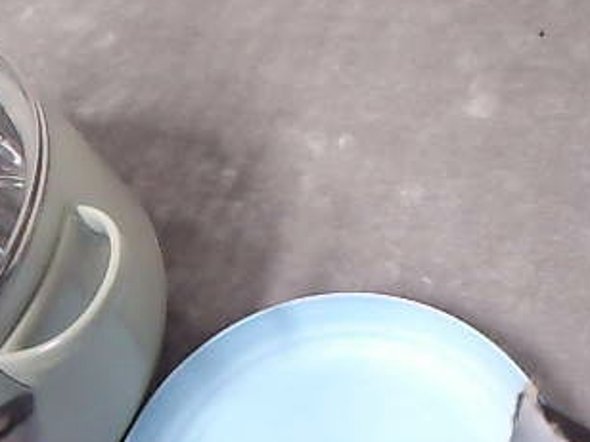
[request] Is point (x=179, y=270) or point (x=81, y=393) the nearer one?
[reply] point (x=81, y=393)
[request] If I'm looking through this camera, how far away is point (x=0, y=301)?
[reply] 12.7 inches
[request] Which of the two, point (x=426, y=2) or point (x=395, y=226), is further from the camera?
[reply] point (x=426, y=2)
